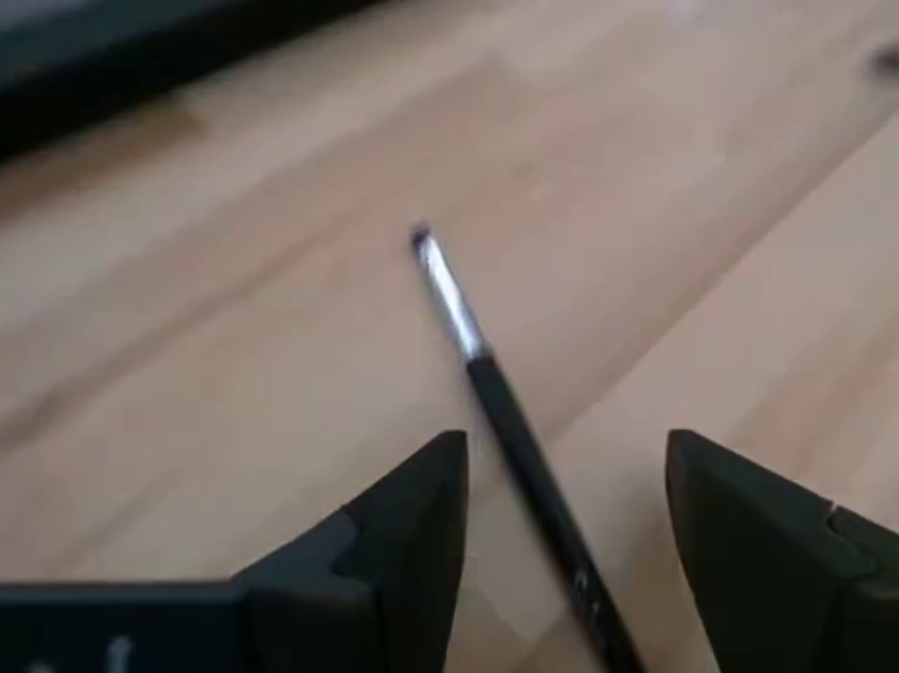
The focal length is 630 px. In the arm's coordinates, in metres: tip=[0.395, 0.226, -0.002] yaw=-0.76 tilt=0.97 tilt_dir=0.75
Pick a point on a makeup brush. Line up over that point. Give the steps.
Makeup brush: at (509, 436)
Spot straight below the gripper: (565, 479)
Gap right in the image ≈ -0.011 m
Gap up in the image ≈ 0.007 m
Image right, in the arm's axes = (cos(yaw), sin(yaw)) = (cos(-0.76), sin(-0.76)) = (0.725, -0.689)
Image up, in the arm's axes = (-sin(yaw), cos(yaw)) = (0.689, 0.725)
Move = gap right * image right + gap up * image up = -0.011 * (0.725, -0.689) + 0.007 * (0.689, 0.725) = (-0.003, 0.013) m
New position = tip + move = (0.395, 0.226) + (-0.003, 0.013) = (0.392, 0.239) m
Length of the move = sqrt((-0.003)^2 + 0.013^2) = 0.013 m
Lined up already (within 0.02 m)? 0.013 < 0.02, so yes
